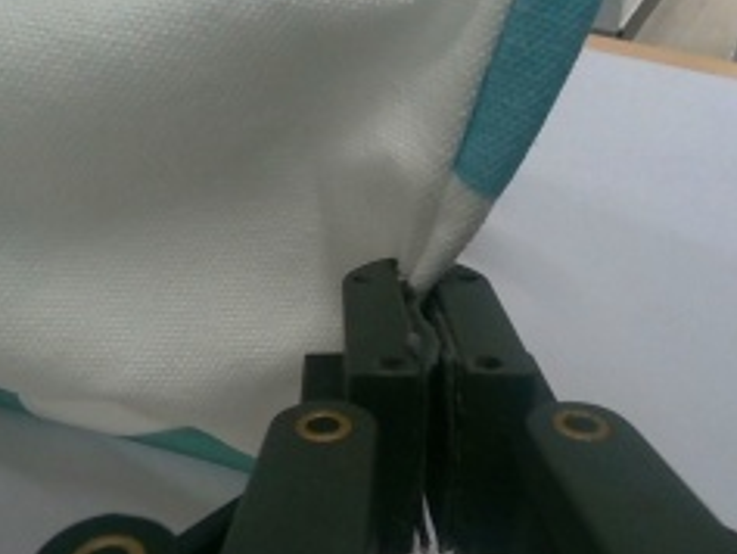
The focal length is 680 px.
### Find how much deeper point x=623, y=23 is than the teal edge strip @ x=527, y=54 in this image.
1568 millimetres

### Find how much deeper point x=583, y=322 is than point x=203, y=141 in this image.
144 millimetres

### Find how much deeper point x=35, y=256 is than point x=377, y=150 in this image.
23 millimetres

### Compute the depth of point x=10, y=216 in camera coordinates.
121 millimetres

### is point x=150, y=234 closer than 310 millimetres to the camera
yes

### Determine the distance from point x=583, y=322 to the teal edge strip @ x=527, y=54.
181 millimetres

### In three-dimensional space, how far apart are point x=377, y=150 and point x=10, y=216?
69 millimetres

